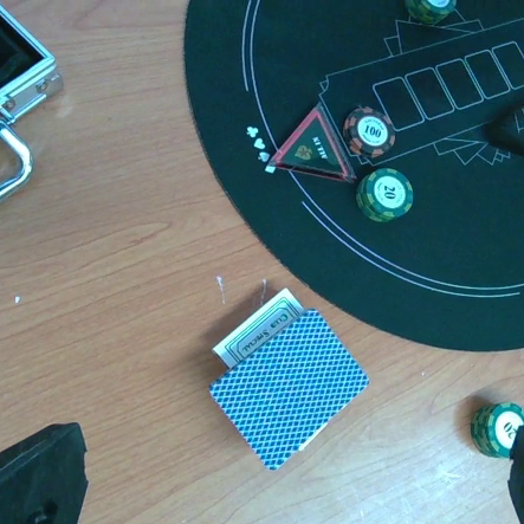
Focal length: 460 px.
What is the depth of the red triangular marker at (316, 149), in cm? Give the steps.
Physical size ≈ 5.4 cm
Edges: (311, 174), (324, 110)
Size in pixels = √((324 − 311)² + (174 − 110)²) = 65 px
Distance from the camera = focal length × physical size / size in pixels = 460 × 5.4 / 65 = 38.2 cm
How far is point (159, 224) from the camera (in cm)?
32.6
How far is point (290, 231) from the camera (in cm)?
34.9
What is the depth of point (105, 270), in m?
0.310
